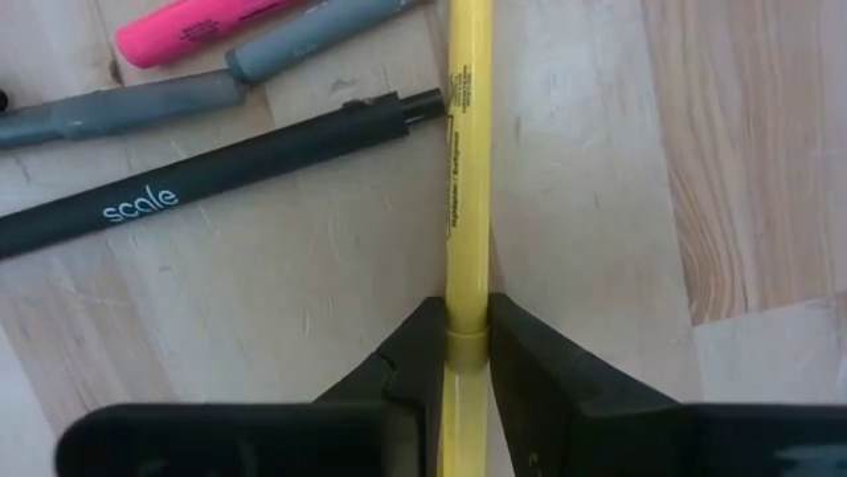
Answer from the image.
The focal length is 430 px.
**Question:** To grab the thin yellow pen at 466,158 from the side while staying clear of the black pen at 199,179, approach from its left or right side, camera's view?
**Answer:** right

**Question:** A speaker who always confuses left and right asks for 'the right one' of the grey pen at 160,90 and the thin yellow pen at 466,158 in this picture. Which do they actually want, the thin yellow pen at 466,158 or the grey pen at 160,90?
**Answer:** the grey pen

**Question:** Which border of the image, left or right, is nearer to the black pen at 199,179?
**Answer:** left

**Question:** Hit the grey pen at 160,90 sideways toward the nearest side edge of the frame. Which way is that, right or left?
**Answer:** left

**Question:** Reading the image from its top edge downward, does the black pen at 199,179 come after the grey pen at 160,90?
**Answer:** yes

